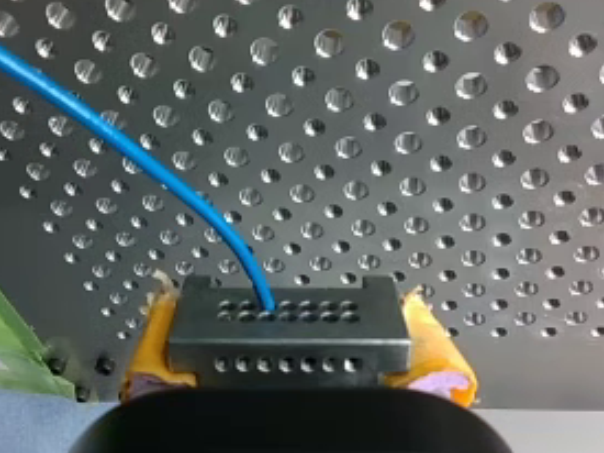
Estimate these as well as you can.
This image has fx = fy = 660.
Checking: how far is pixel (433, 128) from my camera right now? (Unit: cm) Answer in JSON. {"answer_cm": 21.8}
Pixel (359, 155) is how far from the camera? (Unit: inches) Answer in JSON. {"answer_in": 9.0}
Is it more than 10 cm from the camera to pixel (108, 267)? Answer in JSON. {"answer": true}
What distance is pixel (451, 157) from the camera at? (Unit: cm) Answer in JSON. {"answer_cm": 22.6}
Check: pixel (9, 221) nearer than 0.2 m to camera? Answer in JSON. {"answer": false}
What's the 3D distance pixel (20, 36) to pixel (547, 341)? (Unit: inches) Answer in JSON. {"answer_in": 9.6}
